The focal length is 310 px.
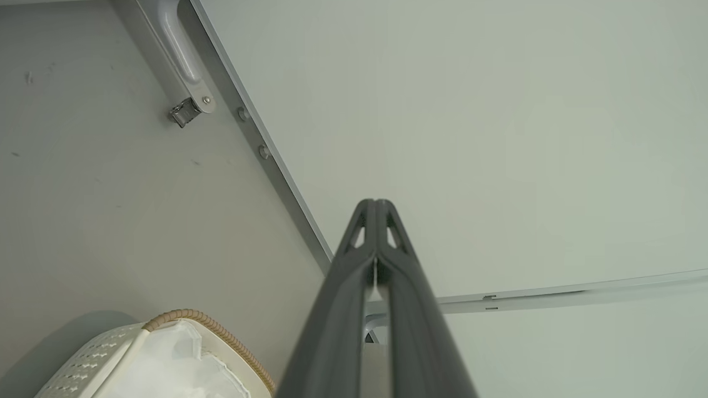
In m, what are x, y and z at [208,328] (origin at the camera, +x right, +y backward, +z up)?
(-0.181, -0.388, -0.162)

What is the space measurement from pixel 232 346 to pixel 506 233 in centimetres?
58.7

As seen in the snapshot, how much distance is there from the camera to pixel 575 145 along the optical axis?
0.53m

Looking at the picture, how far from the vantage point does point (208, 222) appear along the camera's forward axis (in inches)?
22.65

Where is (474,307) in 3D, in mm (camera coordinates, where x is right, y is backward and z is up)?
(329, -830, -298)

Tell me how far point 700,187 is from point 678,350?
53.8 centimetres

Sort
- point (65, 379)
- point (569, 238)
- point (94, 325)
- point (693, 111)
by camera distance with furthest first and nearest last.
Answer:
point (569, 238) > point (693, 111) > point (94, 325) > point (65, 379)

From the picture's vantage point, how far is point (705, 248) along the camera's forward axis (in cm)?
57.1

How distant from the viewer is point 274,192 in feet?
2.55

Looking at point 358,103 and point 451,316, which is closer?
point 358,103

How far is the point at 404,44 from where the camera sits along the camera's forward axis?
49.9 cm

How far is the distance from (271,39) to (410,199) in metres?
0.42

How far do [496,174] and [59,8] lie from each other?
2.459ft

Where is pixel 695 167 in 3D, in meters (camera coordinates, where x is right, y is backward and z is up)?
(0.601, -0.489, 0.055)

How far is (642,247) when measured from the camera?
0.61m

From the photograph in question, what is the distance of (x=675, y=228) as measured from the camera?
1.852 feet

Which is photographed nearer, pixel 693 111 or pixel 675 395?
pixel 693 111

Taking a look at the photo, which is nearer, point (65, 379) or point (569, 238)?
point (65, 379)

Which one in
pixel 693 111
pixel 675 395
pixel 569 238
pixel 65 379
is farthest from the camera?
pixel 675 395

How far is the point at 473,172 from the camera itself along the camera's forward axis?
2.005 ft

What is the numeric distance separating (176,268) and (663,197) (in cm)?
87.9

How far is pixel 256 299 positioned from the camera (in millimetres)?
648

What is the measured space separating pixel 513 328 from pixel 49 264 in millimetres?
975
